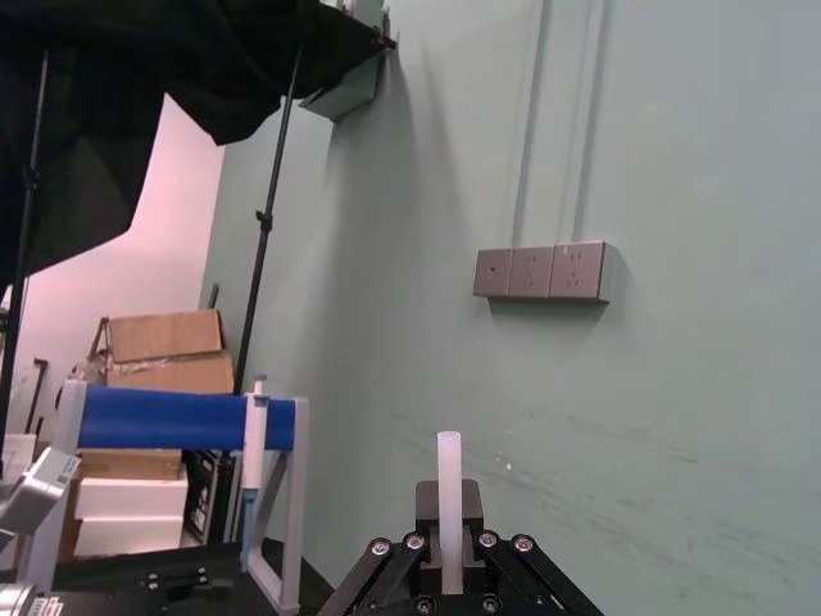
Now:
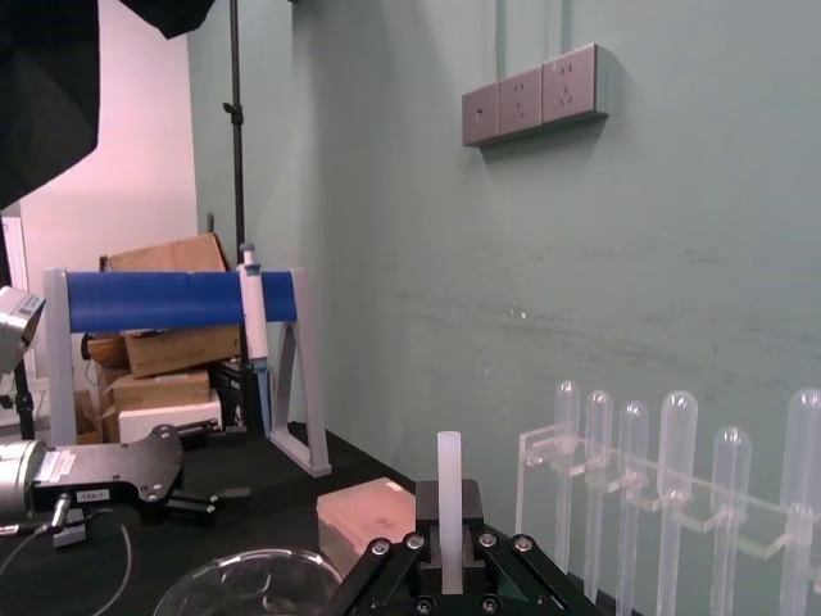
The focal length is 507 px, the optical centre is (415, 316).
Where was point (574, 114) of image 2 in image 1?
[578, 297]
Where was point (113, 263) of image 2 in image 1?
[113, 326]
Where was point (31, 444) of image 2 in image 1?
[25, 591]
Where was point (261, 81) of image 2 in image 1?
[291, 180]
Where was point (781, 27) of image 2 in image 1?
[763, 271]
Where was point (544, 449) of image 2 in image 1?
out of view
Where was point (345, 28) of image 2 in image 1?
[379, 159]
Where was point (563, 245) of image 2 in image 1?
[555, 410]
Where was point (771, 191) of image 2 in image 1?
[749, 411]
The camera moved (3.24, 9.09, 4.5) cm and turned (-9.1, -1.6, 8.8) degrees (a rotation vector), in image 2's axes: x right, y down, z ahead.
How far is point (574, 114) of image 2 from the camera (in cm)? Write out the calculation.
In image 1: (578, 297)
Lens distortion: small
Without the rotation = (578, 297) rotated by (9.1, 1.6, -8.8) degrees = (586, 188)
Parallax in y = 188 - 114 = 74 px
Pixels from centre = 188 - 316 = -128 px
Depth = (focal length * move down - pixels from centre * move ahead) / parallax = (507 * 9.09 - (-128) * 4.5) / 74 = (4608.63 - (-576)) / 74 = 5184.63 / 74 = 70.1 cm
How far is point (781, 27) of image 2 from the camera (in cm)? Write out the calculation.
In image 1: (763, 271)
Lens distortion: small
Without the rotation = (763, 271) rotated by (9.1, 1.6, -8.8) degrees = (779, 129)
Parallax in y = 129 - 27 = 102 px
Pixels from centre = 129 - 316 = -187 px
Depth = (focal length * move down - pixels from centre * move ahead) / parallax = (507 * 9.09 - (-187) * 4.5) / 102 = (4608.63 - (-841.5)) / 102 = 5450.13 / 102 = 53.4 cm
